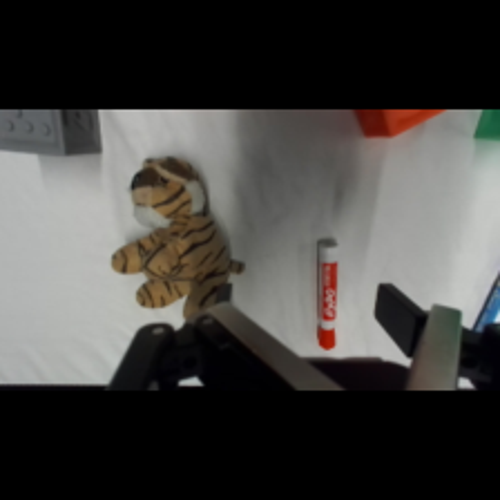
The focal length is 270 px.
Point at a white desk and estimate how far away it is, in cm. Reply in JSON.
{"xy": [56, 280], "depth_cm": 28.8}
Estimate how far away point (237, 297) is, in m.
0.29
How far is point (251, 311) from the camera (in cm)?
29.9
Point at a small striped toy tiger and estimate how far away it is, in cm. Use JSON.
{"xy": [172, 248], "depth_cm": 20.4}
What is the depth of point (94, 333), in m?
0.31
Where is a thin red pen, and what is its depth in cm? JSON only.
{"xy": [327, 293], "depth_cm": 27.2}
